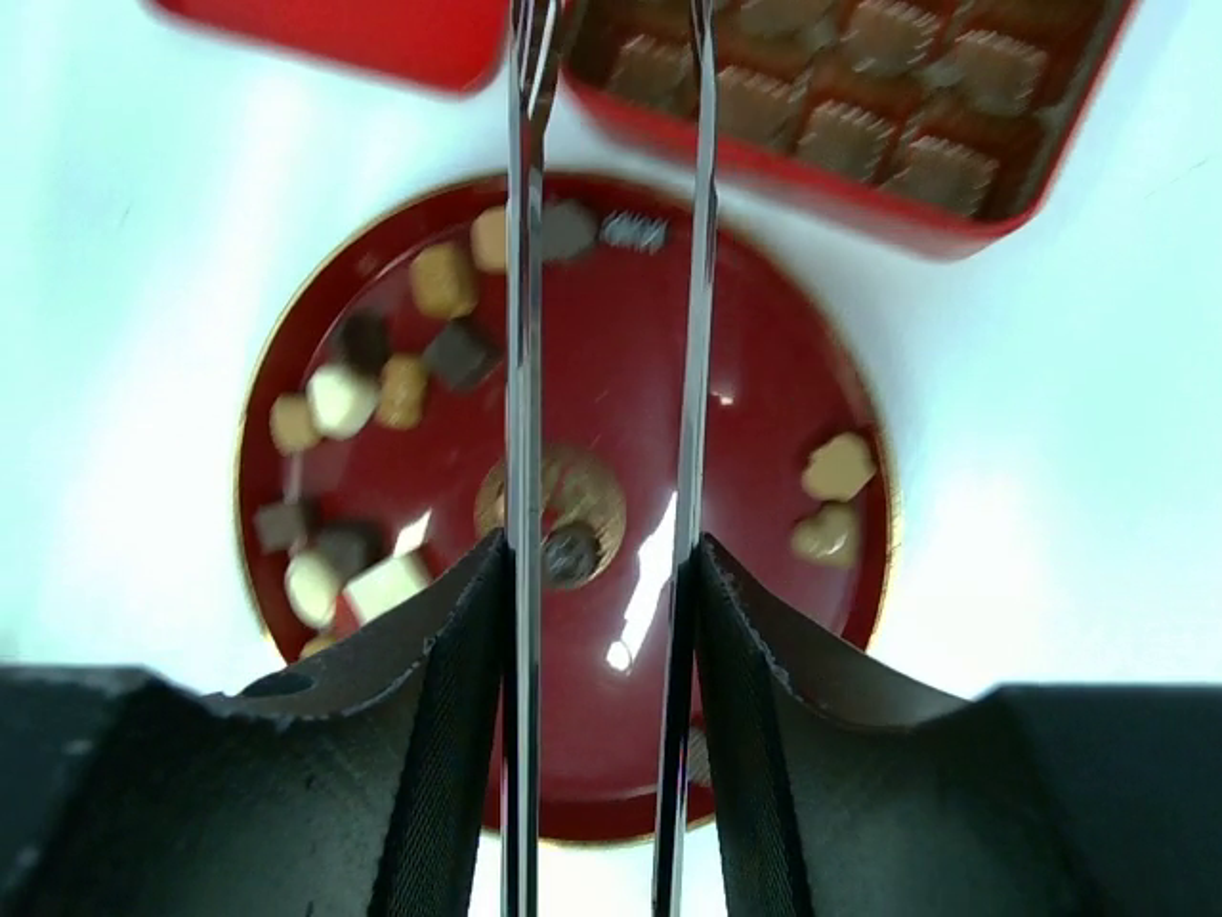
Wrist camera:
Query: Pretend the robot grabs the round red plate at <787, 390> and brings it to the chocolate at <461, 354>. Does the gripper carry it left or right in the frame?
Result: left
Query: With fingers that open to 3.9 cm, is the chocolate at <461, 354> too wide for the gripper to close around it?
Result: nope
